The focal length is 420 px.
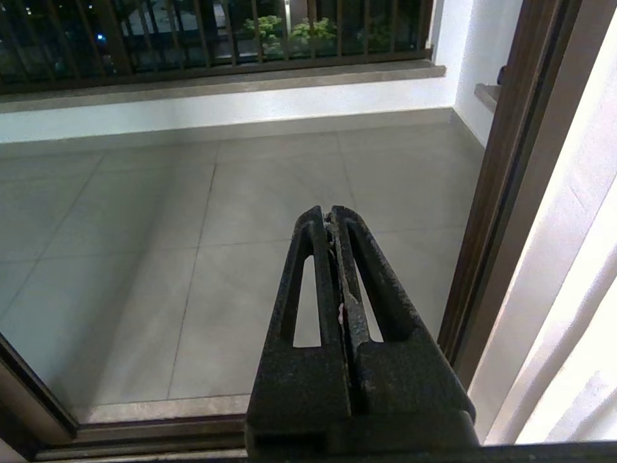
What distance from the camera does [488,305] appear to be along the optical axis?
0.556 m

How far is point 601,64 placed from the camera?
0.333 metres

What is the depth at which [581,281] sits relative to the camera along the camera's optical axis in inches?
15.80

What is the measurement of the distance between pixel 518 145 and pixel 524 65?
8.0 centimetres

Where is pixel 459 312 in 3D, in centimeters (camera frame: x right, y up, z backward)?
(23.4, -12.6, -64.9)

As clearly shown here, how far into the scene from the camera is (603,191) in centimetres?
35.5

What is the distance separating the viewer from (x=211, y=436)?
970 millimetres

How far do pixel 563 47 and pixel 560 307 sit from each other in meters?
0.254

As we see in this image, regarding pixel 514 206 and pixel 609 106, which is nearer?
pixel 609 106

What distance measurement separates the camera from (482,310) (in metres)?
0.574

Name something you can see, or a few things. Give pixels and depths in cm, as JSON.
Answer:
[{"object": "threshold track", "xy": [159, 429], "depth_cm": 97.4}]

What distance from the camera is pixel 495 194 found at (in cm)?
49.2

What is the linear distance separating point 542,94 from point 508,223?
14.7 centimetres

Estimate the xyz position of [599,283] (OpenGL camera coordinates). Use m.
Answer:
(0.266, -0.048, -0.383)

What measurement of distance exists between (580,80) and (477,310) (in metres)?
0.344

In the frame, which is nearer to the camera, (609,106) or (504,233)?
(609,106)

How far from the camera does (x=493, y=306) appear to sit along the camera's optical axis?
0.543 m
